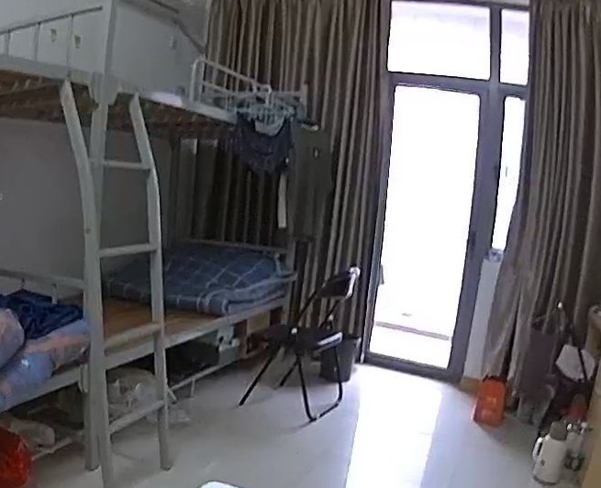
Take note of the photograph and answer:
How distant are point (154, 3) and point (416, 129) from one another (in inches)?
75.78

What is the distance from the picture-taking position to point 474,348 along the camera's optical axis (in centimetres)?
357.6

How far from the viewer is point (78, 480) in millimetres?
1834

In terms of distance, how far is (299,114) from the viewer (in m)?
3.613

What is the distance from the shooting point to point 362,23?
3640mm

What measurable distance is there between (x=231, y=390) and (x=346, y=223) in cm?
136.8

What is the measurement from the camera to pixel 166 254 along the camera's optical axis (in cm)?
352.7

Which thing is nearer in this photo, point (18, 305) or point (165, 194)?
point (18, 305)

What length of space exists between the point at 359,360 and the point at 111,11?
9.126ft

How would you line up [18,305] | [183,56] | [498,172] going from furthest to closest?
[183,56], [498,172], [18,305]

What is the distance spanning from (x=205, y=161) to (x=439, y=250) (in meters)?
1.770

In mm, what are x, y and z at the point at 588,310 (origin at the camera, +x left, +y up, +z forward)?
(-1775, -310, 3129)

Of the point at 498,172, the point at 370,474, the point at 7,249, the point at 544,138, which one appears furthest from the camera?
the point at 498,172

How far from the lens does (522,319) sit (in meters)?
3.223

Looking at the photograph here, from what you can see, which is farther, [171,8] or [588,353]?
[171,8]

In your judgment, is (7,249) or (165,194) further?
(165,194)

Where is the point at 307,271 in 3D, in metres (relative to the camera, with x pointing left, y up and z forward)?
(-0.049, -0.181, 3.793)

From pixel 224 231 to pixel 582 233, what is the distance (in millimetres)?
2428

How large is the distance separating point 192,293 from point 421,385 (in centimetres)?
156.7

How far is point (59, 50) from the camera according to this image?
9.215 ft

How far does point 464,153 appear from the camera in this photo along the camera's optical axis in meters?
3.630

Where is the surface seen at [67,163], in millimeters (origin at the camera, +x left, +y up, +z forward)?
(1294, 505, 3007)

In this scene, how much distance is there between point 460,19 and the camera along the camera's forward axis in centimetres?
359.0
